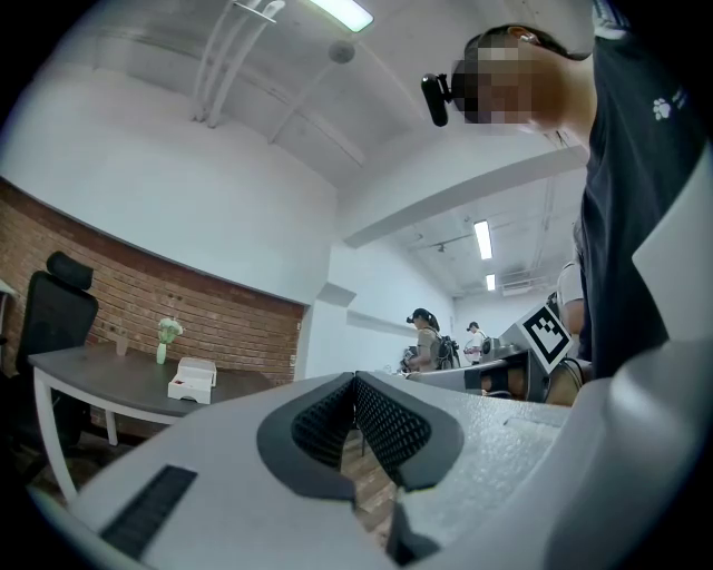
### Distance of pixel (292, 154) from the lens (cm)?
Around 174.5 cm.

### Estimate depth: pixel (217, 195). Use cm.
Roughly 108.6 cm from the viewpoint.

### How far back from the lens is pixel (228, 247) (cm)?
Its depth is about 113.2 cm.

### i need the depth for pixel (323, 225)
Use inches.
Looks like 75.4 in.

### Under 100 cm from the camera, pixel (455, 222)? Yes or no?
No

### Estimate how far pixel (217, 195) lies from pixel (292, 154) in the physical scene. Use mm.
It's about 1176 mm.

